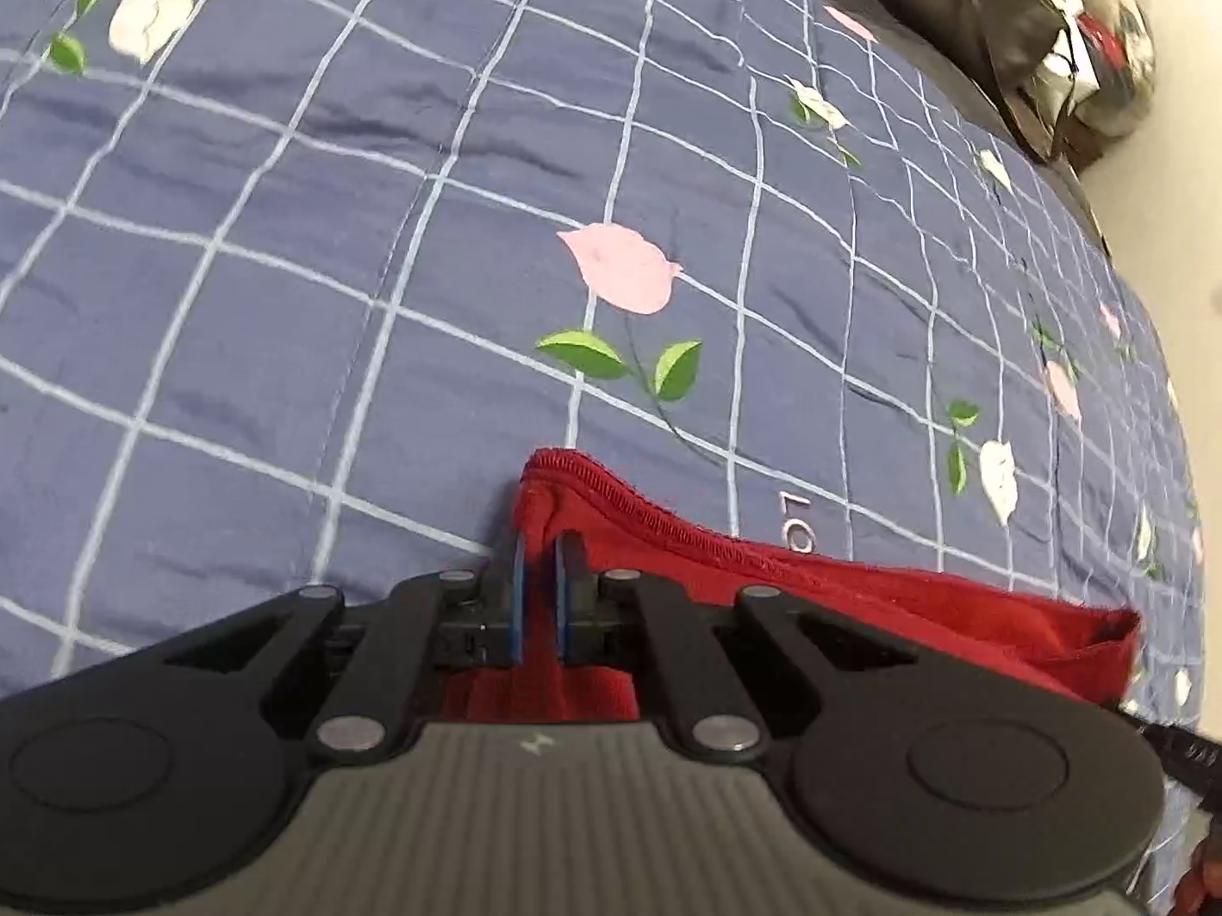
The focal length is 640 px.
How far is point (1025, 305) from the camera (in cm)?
37.5
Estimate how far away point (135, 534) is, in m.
0.153
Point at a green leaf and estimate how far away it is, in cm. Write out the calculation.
Position in the image: (583, 350)
Endpoints: (552, 333), (624, 373)
Size in pixels = sqrt((624 - 552)^2 + (373 - 333)^2) = 82 px
Actual size ≈ 3.0 cm
Depth = focal length * actual size / size in pixels = 640 * 3.0 / 82 = 23.4 cm
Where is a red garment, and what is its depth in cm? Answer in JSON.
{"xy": [975, 610], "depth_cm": 22.7}
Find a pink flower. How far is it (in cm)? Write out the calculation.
Position in the image: (626, 271)
Endpoints: (572, 232), (667, 300)
Size in pixels = sqrt((667 - 572)^2 + (300 - 232)^2) = 117 px
Actual size ≈ 4.7 cm
Depth = focal length * actual size / size in pixels = 640 * 4.7 / 117 = 25.7 cm
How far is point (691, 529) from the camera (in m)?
0.187
